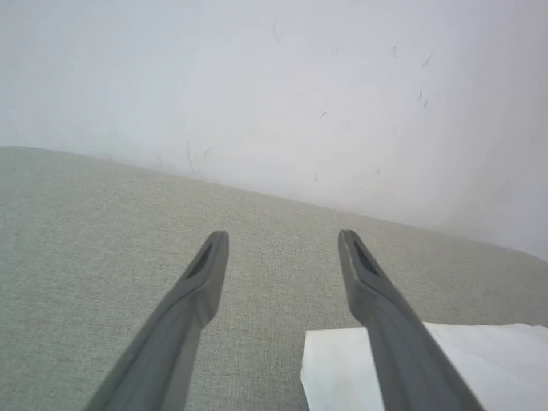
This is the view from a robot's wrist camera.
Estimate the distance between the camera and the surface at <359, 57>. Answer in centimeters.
46 centimeters
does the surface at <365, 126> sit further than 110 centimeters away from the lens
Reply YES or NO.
NO
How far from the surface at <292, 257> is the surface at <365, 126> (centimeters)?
33 centimeters
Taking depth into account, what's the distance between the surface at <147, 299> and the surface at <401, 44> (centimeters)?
51 centimeters
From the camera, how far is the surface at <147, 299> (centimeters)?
25 centimeters
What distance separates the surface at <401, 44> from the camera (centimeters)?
44 centimeters
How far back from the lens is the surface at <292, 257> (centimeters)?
33 centimeters
